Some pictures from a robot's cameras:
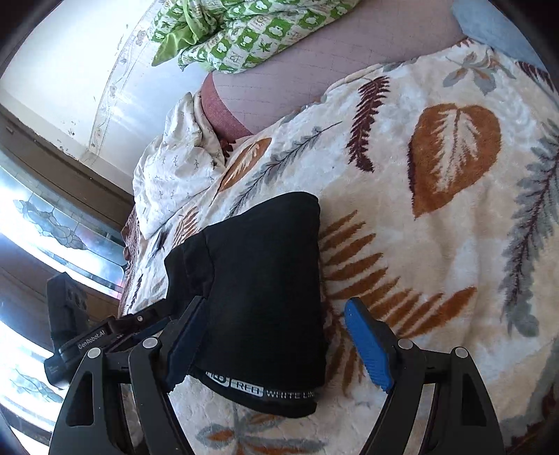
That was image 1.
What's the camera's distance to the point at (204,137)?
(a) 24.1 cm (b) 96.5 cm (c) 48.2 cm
c

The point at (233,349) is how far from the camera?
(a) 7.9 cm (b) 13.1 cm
b

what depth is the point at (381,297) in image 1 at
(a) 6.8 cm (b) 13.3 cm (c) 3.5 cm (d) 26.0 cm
b

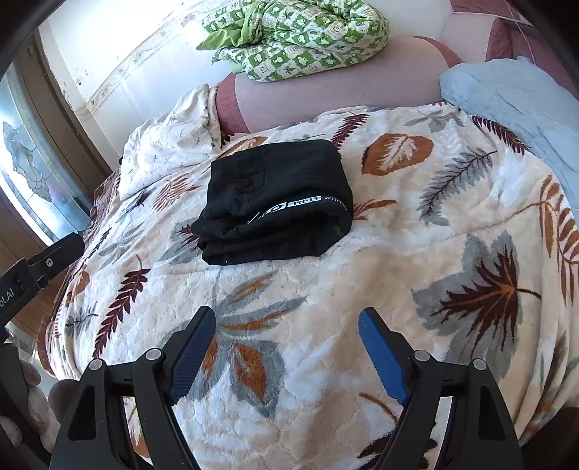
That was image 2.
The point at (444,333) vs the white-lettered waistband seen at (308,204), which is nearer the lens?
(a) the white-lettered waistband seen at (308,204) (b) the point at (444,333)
b

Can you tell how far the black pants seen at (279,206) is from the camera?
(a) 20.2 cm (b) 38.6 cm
a

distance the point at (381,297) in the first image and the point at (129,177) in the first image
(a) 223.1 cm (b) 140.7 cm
b

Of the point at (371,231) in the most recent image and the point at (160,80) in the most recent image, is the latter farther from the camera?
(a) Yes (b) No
a

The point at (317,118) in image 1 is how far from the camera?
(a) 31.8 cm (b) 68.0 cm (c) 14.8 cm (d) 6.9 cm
a

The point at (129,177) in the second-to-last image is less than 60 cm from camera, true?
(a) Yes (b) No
b

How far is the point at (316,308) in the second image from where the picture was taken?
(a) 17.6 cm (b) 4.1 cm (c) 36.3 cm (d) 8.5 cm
a

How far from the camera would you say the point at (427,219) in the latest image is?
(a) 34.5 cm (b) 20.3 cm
b

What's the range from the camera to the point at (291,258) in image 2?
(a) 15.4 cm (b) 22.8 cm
b

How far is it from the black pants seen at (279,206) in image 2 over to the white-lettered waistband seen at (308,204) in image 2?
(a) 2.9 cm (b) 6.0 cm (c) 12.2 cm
a

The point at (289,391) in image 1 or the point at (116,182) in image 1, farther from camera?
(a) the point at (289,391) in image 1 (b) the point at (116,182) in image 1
b

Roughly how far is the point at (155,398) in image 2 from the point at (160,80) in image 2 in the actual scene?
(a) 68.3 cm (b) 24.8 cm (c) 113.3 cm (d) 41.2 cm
c

